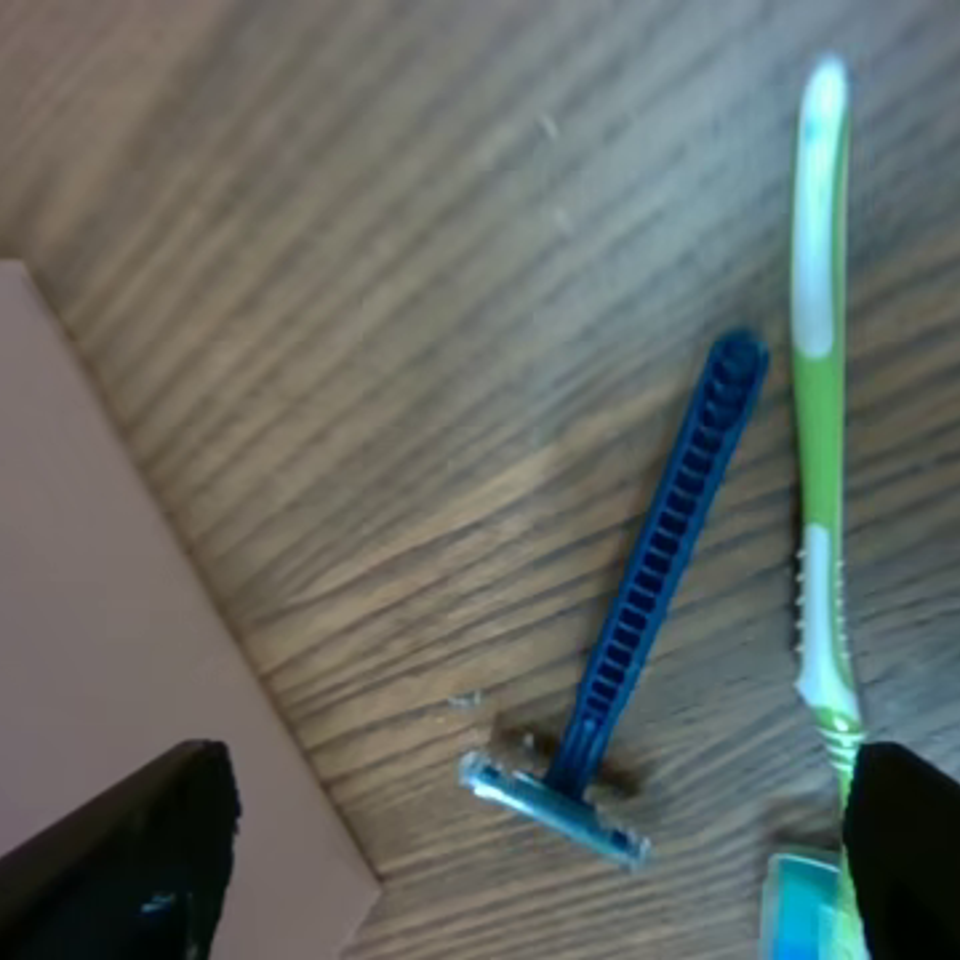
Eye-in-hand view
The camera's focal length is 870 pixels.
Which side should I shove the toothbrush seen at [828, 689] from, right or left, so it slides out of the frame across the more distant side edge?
Right

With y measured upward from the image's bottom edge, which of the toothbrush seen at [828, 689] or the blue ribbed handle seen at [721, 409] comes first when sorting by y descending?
The blue ribbed handle

